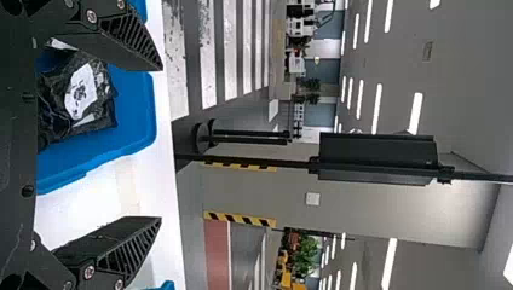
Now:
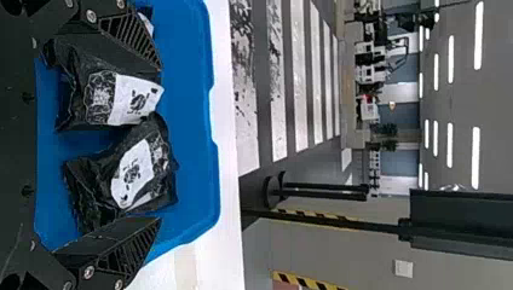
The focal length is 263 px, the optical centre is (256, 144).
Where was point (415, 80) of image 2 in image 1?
[339, 37]
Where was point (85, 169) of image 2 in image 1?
[39, 83]
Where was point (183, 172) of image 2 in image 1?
[121, 100]
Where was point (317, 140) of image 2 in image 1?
[246, 90]
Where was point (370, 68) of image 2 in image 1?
[300, 21]
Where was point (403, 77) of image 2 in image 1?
[329, 34]
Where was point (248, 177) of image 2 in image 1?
[179, 122]
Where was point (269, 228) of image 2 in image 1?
[200, 172]
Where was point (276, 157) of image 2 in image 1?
[205, 105]
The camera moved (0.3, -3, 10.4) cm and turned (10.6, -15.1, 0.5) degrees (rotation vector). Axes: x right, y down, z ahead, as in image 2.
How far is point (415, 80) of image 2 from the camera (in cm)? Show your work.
Same point in image 1: (339, 37)
Lens distortion: small
Without the rotation = (339, 37) rotated by (-10.6, 15.1, -0.5) degrees = (415, 80)
Disparity in x = 415 − 415 = 0 px, too small to triangulate
Depth by eye ≈ 1095.6 cm
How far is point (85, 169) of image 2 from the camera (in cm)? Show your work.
Same point in image 1: (39, 83)
Lens distortion: small
Without the rotation = (39, 83) rotated by (-10.6, 15.1, -0.5) degrees = (140, 140)
Disparity in x = 140 − 85 = 55 px
Pixels from centre = 140 − 256 = -116 px
Depth = (focal length × move right − pixels from centre × move ahead) / disparity = (263 × 0.3 − (-116) × 10.4) / 55 = (78.9 − (-1206.4)) / 55 = 1285.3 / 55 = 23.4 cm
